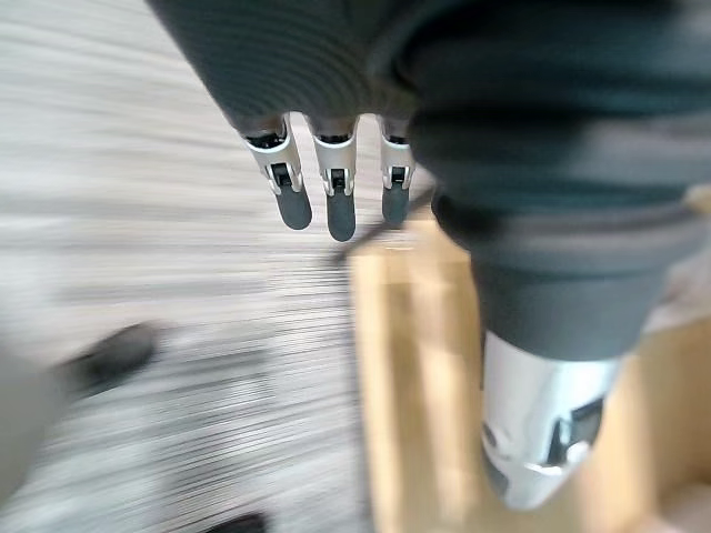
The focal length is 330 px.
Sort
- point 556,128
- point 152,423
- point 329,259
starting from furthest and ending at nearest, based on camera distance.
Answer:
1. point 329,259
2. point 152,423
3. point 556,128

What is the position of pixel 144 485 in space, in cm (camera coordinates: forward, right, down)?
(43.5, -28.6, 27.2)

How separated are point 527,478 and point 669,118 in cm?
6.9

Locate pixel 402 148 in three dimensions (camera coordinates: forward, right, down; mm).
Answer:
(122, 14, -47)

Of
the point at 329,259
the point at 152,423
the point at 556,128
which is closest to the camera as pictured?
the point at 556,128

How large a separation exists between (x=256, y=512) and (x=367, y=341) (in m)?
0.289

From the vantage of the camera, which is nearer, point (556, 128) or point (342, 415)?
point (556, 128)

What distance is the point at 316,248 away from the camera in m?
0.597

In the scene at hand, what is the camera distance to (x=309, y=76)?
65mm

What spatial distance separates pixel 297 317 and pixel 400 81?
52.2 cm

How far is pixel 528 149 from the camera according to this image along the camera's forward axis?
0.048 metres

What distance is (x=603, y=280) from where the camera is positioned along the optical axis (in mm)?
47

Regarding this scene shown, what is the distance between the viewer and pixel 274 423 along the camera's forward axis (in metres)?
0.515

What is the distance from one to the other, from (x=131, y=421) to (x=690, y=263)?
1.967 feet

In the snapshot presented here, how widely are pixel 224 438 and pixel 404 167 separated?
0.495 meters

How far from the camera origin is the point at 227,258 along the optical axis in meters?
0.529

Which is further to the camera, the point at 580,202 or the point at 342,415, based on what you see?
the point at 342,415

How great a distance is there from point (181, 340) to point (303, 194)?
16.61 inches

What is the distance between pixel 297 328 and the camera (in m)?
0.557

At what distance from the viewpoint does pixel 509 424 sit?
68 mm

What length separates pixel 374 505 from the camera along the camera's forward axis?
0.561 m

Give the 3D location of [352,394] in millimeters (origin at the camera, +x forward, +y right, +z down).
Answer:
(579, -22, 204)
